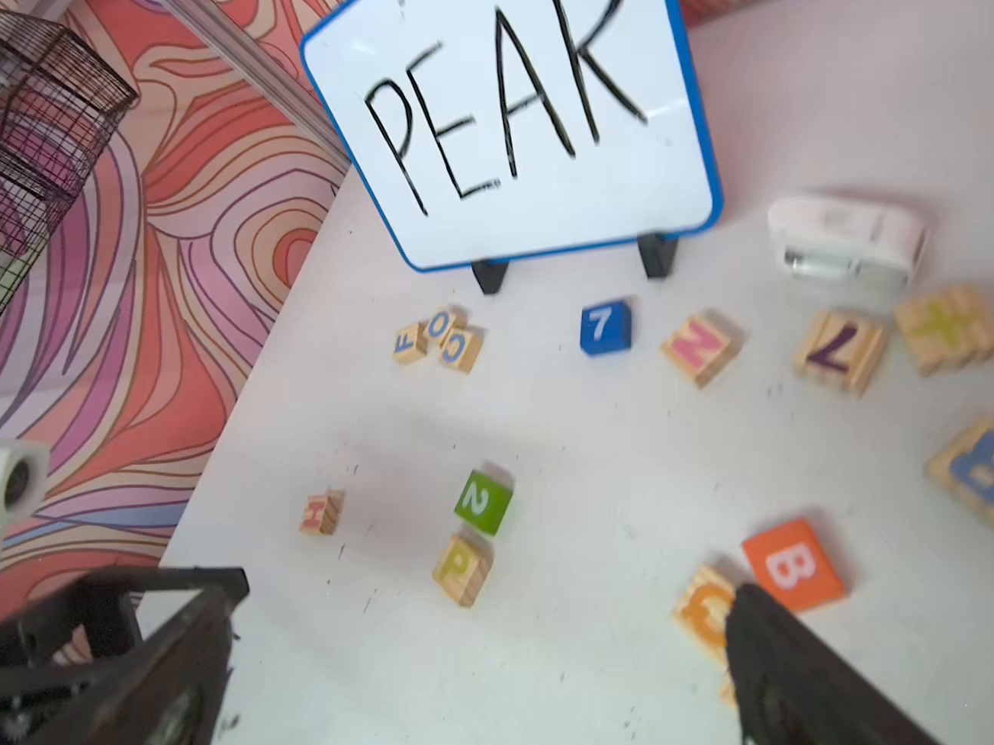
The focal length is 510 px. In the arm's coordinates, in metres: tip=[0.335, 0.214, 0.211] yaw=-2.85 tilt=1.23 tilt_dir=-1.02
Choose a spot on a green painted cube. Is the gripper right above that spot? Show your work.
Green painted cube: pixel (486, 496)
Spot straight below the gripper: (760, 703)
Offset right in the image ~ -0.136 m
Offset up in the image ~ 0.111 m
Image right, in the arm's axes = (cos(yaw), sin(yaw)) = (cos(-2.85), sin(-2.85)) = (-0.958, -0.287)
Image up, in the arm's axes = (-sin(yaw), cos(yaw)) = (0.287, -0.958)
Move = offset right * image right + offset up * image up = -0.136 * (-0.958, -0.287) + 0.111 * (0.287, -0.958) = (0.162, -0.067) m
Target = tip + move = (0.335, 0.214) + (0.162, -0.067) = (0.497, 0.147) m
Distance to move = sqrt(0.162**2 + (-0.067)**2) = 0.175 m
Lined up (within 0.02 m)? 0.175 >= 0.02, so no
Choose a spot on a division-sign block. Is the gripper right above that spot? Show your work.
Division-sign block: pixel (699, 347)
Spot straight below the gripper: (760, 703)
Offset right in the image ~ 0.020 m (measured parallel to the ground, though from here the point appears left of the landing spot)
Offset up in the image ~ 0.158 m
Image right, in the arm's axes = (cos(yaw), sin(yaw)) = (cos(-2.85), sin(-2.85)) = (-0.958, -0.287)
Image up, in the arm's axes = (-sin(yaw), cos(yaw)) = (0.287, -0.958)
Move = offset right * image right + offset up * image up = 0.020 * (-0.958, -0.287) + 0.158 * (0.287, -0.958) = (0.026, -0.157) m
Target = tip + move = (0.335, 0.214) + (0.026, -0.157) = (0.361, 0.057) m
Distance to move = sqrt(0.026**2 + (-0.157)**2) = 0.159 m
Lined up (within 0.02 m)? 0.159 >= 0.02, so no
